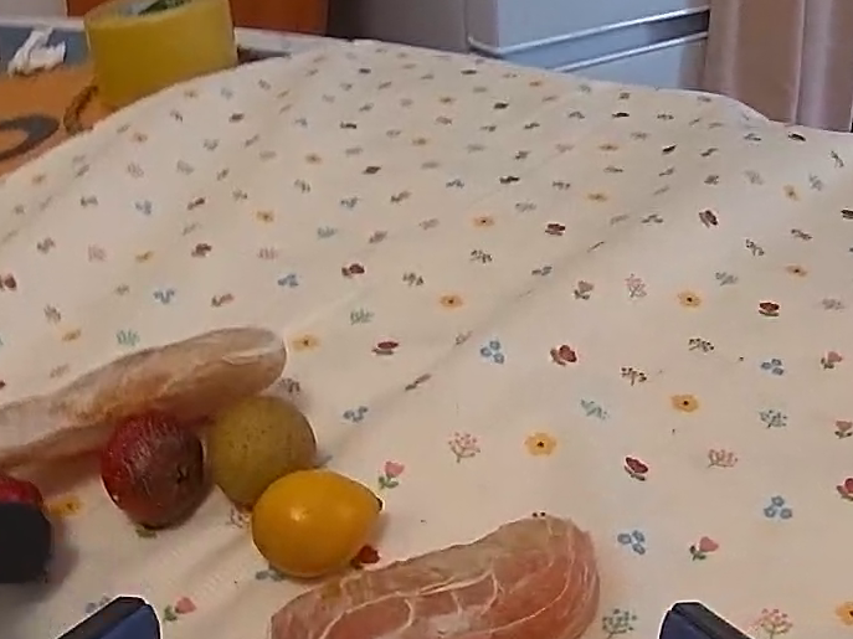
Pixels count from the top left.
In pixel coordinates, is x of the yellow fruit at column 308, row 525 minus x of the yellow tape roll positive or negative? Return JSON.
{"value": "positive"}
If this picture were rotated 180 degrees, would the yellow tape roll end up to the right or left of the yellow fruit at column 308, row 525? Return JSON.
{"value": "right"}
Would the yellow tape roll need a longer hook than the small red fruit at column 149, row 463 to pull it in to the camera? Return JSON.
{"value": "yes"}
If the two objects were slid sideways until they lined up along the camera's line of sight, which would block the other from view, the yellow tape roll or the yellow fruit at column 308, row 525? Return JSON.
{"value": "the yellow fruit"}
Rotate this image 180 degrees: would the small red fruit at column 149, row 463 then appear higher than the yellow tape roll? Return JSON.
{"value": "yes"}
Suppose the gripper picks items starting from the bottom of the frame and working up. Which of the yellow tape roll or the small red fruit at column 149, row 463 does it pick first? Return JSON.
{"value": "the small red fruit"}
